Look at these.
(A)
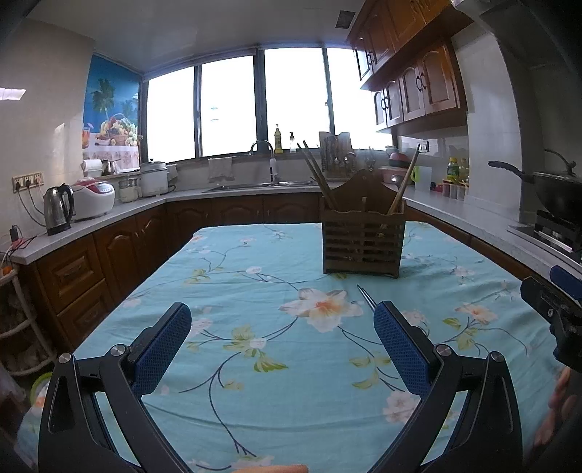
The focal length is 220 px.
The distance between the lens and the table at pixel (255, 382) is 18.5 cm.
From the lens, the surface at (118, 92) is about 138.3 cm away.
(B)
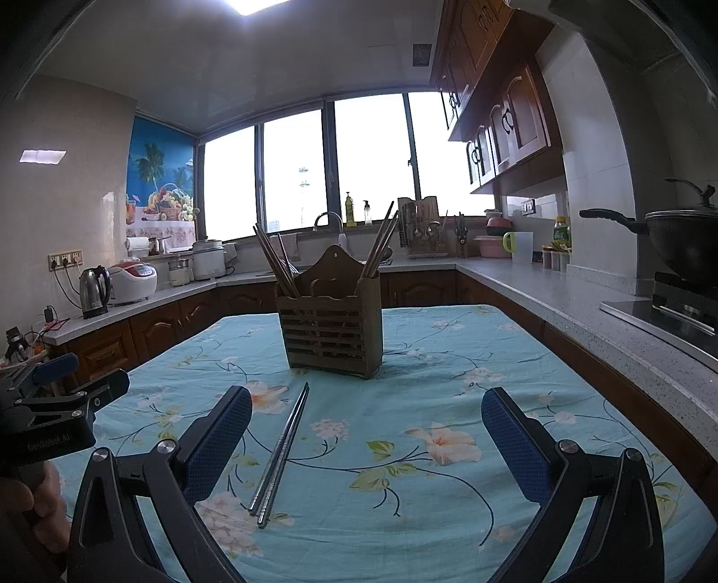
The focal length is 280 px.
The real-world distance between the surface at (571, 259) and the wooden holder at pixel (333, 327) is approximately 86.2 cm.
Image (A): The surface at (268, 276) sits 40.0 cm from the camera.
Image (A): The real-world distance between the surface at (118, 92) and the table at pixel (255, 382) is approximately 248.7 cm.
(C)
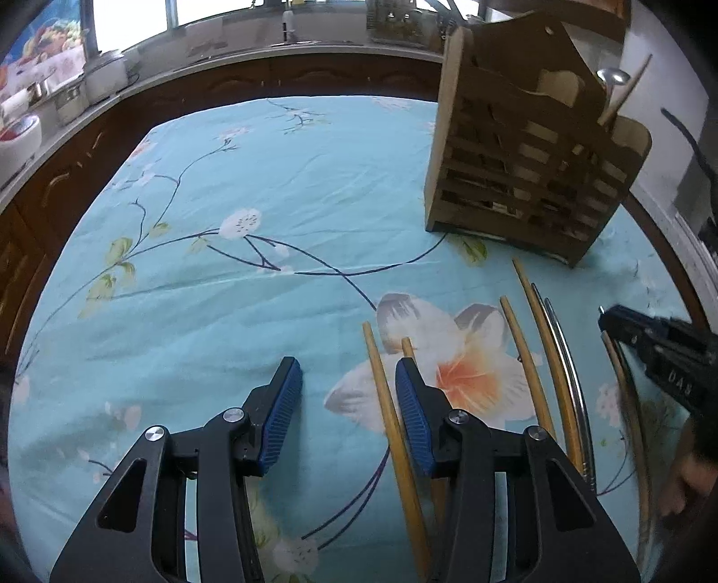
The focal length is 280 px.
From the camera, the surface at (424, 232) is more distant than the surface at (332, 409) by 6.7 cm.
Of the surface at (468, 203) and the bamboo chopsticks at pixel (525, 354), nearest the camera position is the bamboo chopsticks at pixel (525, 354).
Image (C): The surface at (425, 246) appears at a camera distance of 17.3 cm.
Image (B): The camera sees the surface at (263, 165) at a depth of 207.6 cm.
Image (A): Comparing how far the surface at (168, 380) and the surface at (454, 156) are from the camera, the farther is the surface at (454, 156).
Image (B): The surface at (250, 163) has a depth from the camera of 207.0 cm.
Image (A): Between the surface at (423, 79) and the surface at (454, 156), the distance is 53.1 cm.
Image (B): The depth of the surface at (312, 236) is 198.3 cm.
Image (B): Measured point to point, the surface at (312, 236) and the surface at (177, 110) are 167.9 cm apart.
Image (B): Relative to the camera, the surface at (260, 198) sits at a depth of 212.5 cm.
